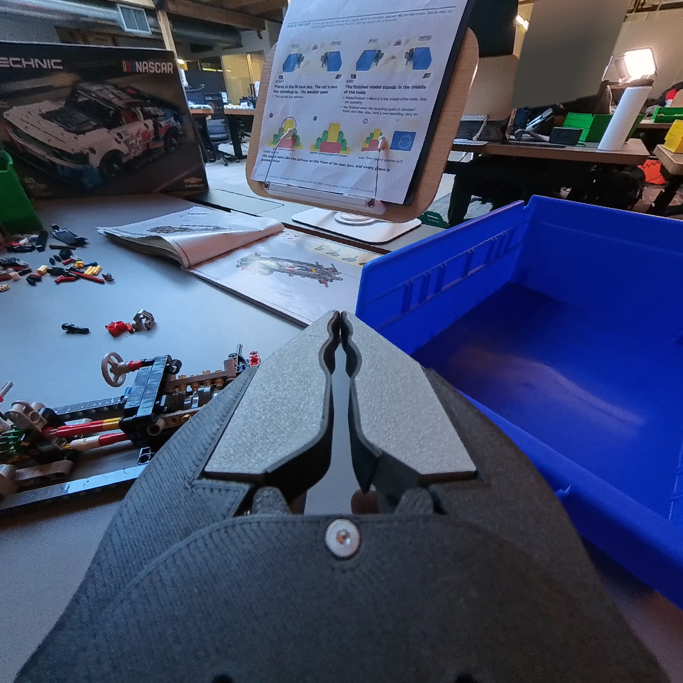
[request] Is the point at (413,229) more distant from the camera than 70 cm?
[A] No [B] Yes
[reply] A
[request] Estimate how far the point at (234,149) lies from the point at (413,229) in the physical scene.
[A] 283.8 cm [B] 537.0 cm [C] 79.2 cm [D] 150.0 cm
[reply] B
[request] Kindly provide the distance between the point at (102,485) and the point at (301,81).
[A] 237.8 cm [B] 56.5 cm [C] 27.5 cm [D] 115.9 cm
[reply] B
[request] The point at (407,204) or the point at (102,485), farther from camera?
[A] the point at (102,485) [B] the point at (407,204)
[reply] B
